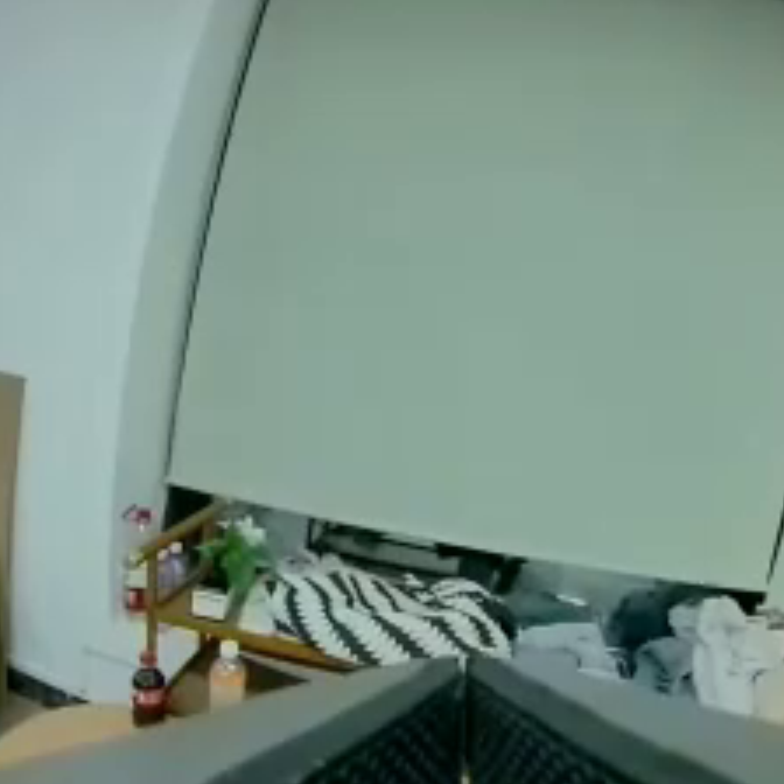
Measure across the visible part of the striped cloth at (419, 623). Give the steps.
True size ~ 44.5 cm
Opposite edges: (274, 598), (506, 638)
Size in the image = sqrt((506 - 274)**2 + (638 - 598)**2) = 235 px
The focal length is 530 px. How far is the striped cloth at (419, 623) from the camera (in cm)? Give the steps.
Distance from the camera = focal length * true size / size in the image = 530 * 44.5 / 235 = 100.4 cm
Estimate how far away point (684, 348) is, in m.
1.343
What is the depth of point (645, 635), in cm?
154.5
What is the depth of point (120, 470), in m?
1.230
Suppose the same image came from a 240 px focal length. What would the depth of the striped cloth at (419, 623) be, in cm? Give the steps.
Distance from the camera = focal length * true size / size in the image = 240 * 44.5 / 235 = 45.4 cm
